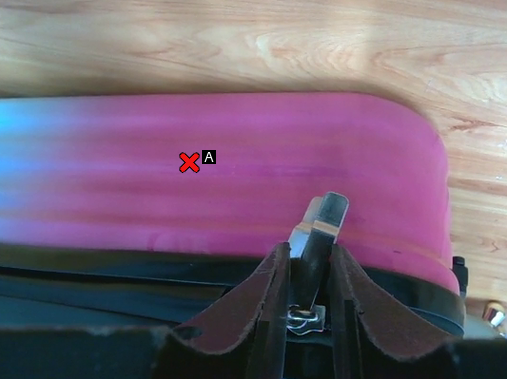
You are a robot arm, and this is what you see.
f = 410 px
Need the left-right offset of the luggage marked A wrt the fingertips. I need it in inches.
Left by 2.3 inches
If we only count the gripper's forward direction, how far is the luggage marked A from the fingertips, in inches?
About 2.2 inches
